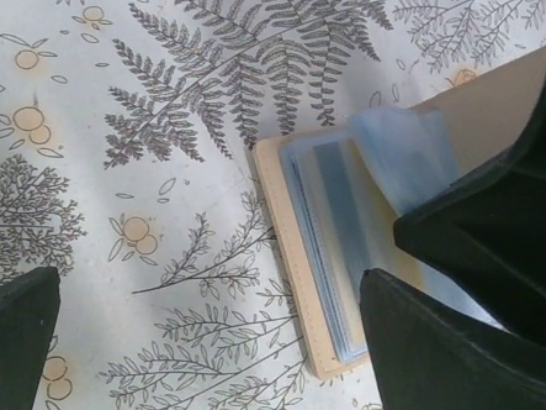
camera-to-point 229,153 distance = 23 centimeters
more distant of point 350,106 / point 466,325 = point 350,106
camera depth of point 79,79 = 21 centimeters
deeper object, point 375,235 vs point 471,4 = point 471,4
